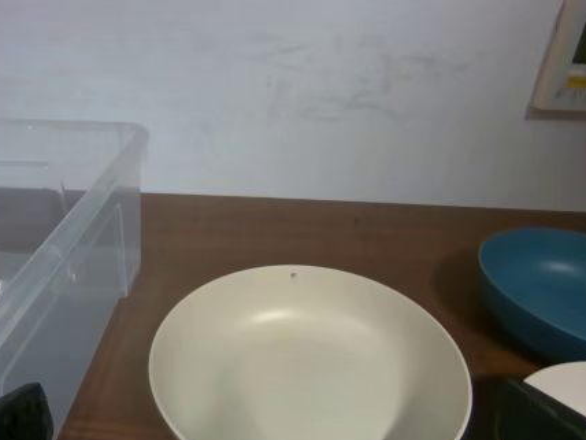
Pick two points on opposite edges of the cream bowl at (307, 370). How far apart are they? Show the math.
Physical size ≈ 19.4 cm
Edges: (149, 379), (470, 379)
Size in pixels = 470 − 149 = 321 px
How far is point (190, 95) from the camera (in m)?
0.569
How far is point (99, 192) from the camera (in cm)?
28.8
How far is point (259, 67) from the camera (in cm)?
55.0
